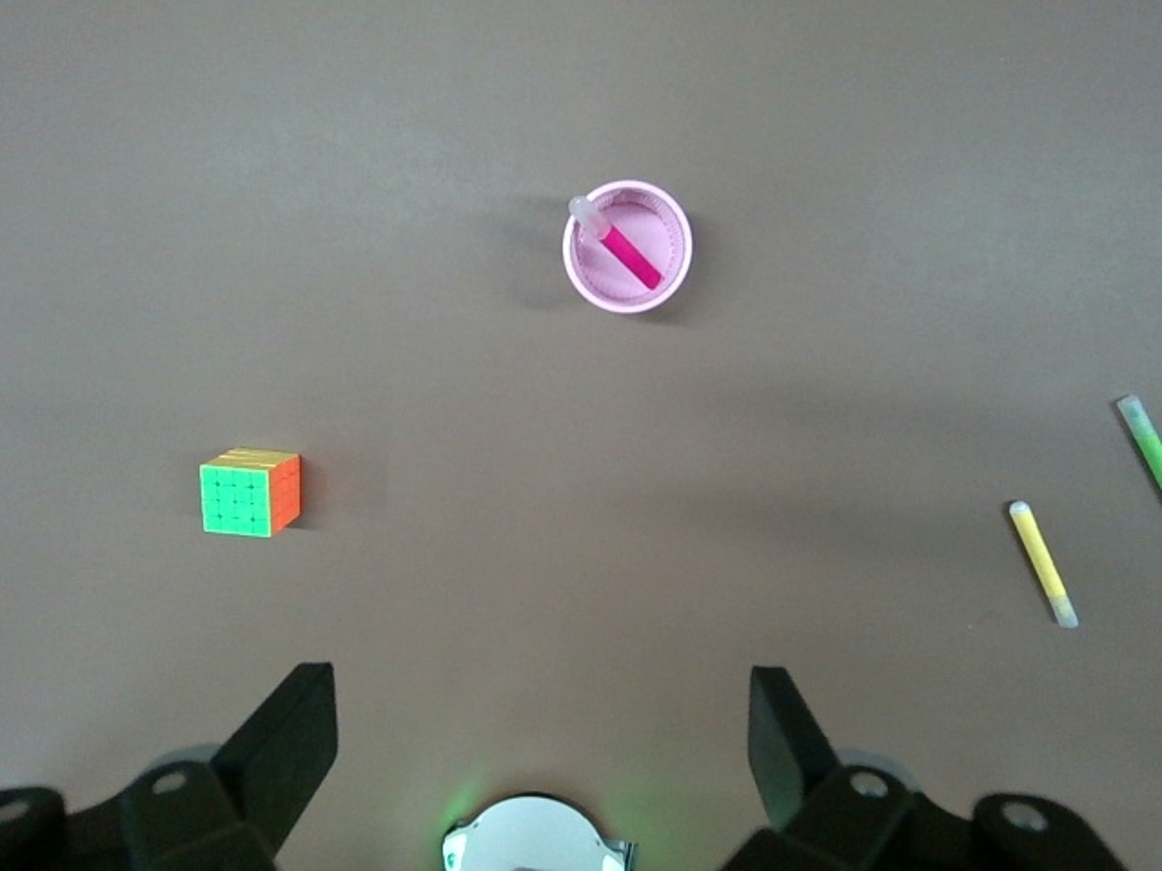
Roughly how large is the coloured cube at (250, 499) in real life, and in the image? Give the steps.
Actual size ≈ 7.7 cm
Edge pixels: (250, 449), (250, 536)
Size in the image = 536 - 449 = 87 px
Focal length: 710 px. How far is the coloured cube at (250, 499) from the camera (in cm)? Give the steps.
Distance from the camera = focal length * actual size / size in the image = 710 * 7.7 / 87 = 62.8 cm
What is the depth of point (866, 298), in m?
0.583
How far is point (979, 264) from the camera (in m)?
0.573
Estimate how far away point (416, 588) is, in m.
0.665
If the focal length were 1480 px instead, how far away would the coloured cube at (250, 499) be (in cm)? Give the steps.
Distance from the camera = focal length * actual size / size in the image = 1480 * 7.7 / 87 = 131.0 cm
